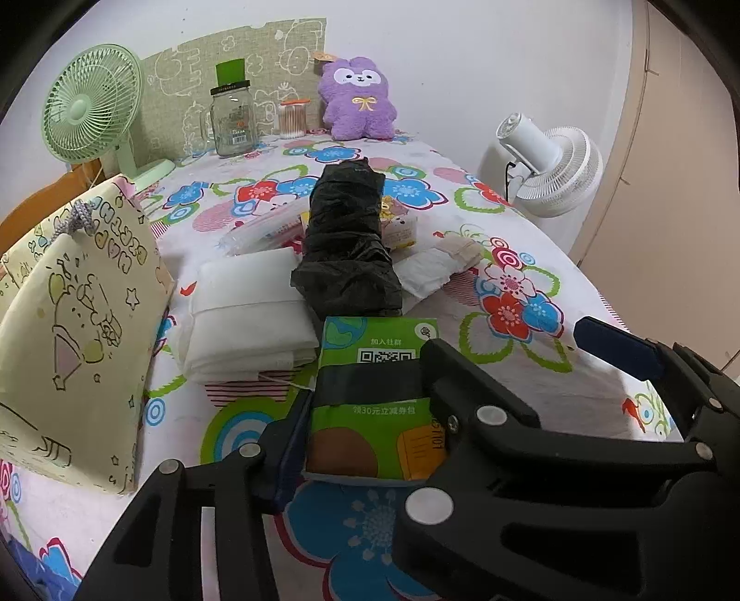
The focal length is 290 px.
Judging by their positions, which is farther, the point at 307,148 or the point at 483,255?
the point at 307,148

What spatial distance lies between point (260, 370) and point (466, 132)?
78.3 centimetres

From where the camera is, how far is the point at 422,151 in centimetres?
40.1

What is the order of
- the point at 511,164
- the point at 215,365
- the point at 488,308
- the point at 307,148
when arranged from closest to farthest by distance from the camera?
the point at 215,365 < the point at 488,308 < the point at 307,148 < the point at 511,164

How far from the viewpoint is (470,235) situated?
23.2 centimetres

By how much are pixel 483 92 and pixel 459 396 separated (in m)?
0.813

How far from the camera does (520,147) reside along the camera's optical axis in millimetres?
509

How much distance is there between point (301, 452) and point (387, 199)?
19.6 cm

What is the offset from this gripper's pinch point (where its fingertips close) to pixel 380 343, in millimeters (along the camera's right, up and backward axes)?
(4, 26, 10)

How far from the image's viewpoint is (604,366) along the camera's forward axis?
145mm

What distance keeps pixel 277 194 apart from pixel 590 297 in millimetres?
322

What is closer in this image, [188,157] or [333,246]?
[333,246]

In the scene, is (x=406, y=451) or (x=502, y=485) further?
(x=406, y=451)

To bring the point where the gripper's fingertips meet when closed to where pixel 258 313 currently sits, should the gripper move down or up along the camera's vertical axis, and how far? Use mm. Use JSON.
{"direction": "up", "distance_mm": 40}

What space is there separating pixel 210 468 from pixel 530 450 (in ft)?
0.283

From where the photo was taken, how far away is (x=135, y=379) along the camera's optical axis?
11.3cm

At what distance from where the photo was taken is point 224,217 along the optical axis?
9.61 inches

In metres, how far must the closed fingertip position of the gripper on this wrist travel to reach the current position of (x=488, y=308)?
0.099

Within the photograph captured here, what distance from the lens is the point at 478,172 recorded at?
2.354 ft

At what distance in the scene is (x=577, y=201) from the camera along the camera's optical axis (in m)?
0.486

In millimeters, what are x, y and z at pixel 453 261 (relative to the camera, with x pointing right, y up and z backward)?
(53, 41, -179)

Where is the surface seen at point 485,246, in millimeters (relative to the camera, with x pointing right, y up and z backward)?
(96, 65, -222)

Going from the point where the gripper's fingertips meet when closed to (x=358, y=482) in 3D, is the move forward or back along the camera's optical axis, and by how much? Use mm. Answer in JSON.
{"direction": "back", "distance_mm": 35}

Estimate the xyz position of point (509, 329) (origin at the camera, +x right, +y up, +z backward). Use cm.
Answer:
(8.6, -0.4, -16.4)

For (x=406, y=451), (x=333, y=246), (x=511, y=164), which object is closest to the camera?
(x=406, y=451)

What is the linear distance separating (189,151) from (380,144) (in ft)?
1.427

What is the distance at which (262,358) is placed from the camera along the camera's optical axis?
0.126 meters
